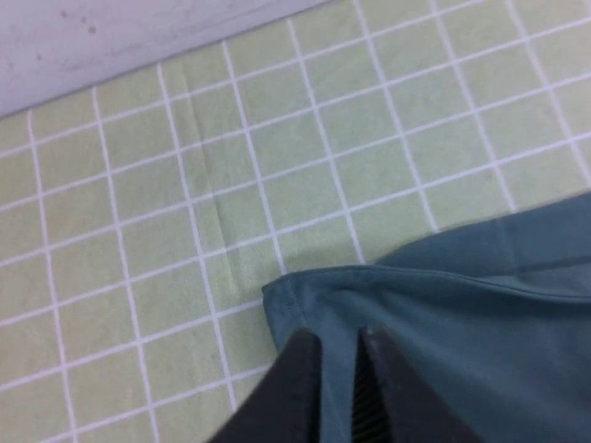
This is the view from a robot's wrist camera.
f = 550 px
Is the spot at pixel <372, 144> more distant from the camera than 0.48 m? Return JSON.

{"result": false}

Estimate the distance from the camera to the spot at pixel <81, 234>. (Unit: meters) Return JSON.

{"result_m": 0.353}

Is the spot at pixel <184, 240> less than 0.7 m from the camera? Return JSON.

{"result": true}

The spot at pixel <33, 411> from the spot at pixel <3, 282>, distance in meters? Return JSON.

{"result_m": 0.082}

